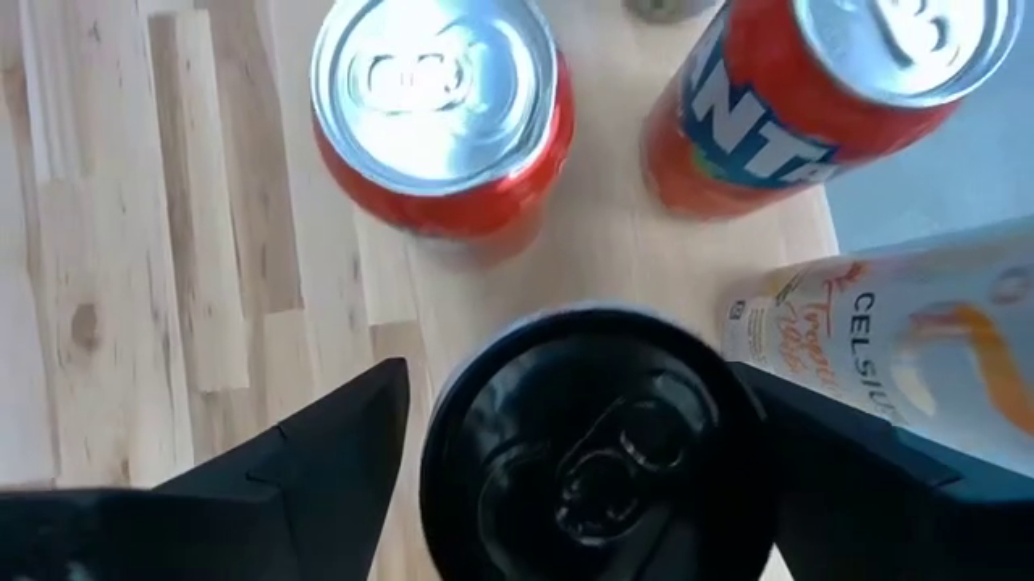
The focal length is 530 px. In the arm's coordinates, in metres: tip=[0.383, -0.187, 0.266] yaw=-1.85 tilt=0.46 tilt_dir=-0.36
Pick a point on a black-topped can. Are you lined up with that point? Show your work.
Black-topped can: at (585, 447)
Spot straight below the gripper: (576, 379)
Error right in the image: about -0.003 m
Error up in the image: about -0.008 m
Image right, in the arm's axes = (cos(yaw), sin(yaw)) = (cos(-1.85), sin(-1.85)) = (-0.276, -0.961)
Image up, in the arm's axes = (-sin(yaw), cos(yaw)) = (0.961, -0.276)
Move = error right * image right + error up * image up = -0.003 * (-0.276, -0.961) + (-0.008) * (0.961, -0.276) = (-0.007, 0.005) m
Goal = tip + move = (0.383, -0.187) + (-0.007, 0.005) = (0.376, -0.182) m
Length of the move = sqrt((-0.007)^2 + 0.005^2) = 0.009 m
Lined up (within 0.02 m)? 0.009 < 0.02, so yes
